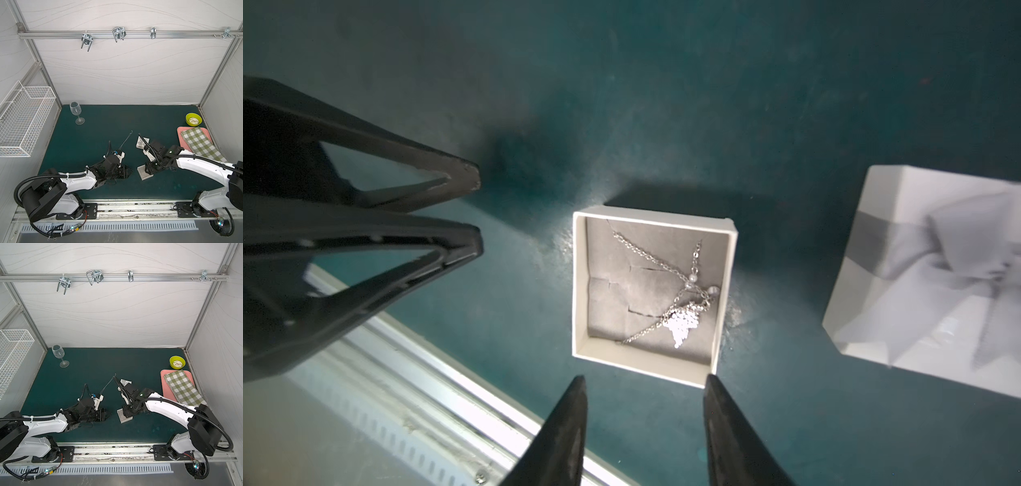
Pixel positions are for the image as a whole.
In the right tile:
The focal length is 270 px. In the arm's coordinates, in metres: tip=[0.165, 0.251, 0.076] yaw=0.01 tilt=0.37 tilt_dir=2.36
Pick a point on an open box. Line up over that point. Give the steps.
Open box: at (646, 365)
Going straight down, the gripper lands at: (669, 313)
Offset right in the picture: about -0.010 m
Offset up in the picture: about -0.027 m
Picture right, in the arm's axes = (cos(yaw), sin(yaw)) = (cos(0.01), sin(0.01)) = (1.000, 0.010)
Picture up, in the arm's axes = (-sin(yaw), cos(yaw)) = (-0.010, 1.000)
Move = offset right * picture right + offset up * picture up = -0.010 * (1.000, 0.010) + (-0.027) * (-0.010, 1.000) = (-0.010, -0.027) m
New position = tip + move = (0.165, 0.251) + (-0.010, -0.027) = (0.155, 0.224) m
Length of the move = sqrt((-0.010)^2 + (-0.027)^2) = 0.029 m
Lined up before the move (within 0.02 m)? 0.029 >= 0.02, so no
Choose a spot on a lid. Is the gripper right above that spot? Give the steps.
Lid: at (916, 294)
Going straight down, the gripper lands at: (669, 313)
Offset right in the picture: about 0.096 m
Offset up in the picture: about 0.029 m
Picture right, in the arm's axes = (cos(yaw), sin(yaw)) = (cos(0.01), sin(0.01)) = (1.000, 0.010)
Picture up, in the arm's axes = (-sin(yaw), cos(yaw)) = (-0.010, 1.000)
Move = offset right * picture right + offset up * picture up = 0.096 * (1.000, 0.010) + 0.029 * (-0.010, 1.000) = (0.096, 0.030) m
New position = tip + move = (0.165, 0.251) + (0.096, 0.030) = (0.261, 0.281) m
Length of the move = sqrt(0.096^2 + 0.030^2) = 0.101 m
Lined up (within 0.02 m)? 0.101 >= 0.02, so no
